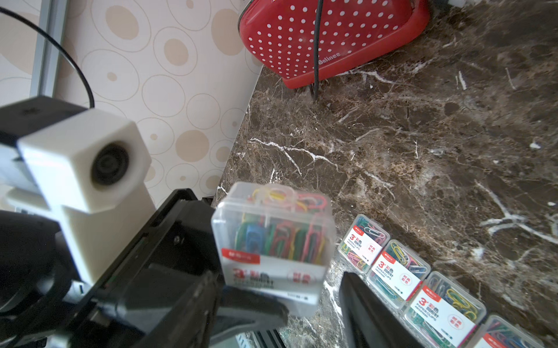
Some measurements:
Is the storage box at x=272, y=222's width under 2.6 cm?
No
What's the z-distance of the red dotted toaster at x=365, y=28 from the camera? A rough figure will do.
Estimated at 28 cm.
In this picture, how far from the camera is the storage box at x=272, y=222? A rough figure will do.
I'd estimate 8 cm.
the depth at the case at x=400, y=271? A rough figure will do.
It's 25 cm away.
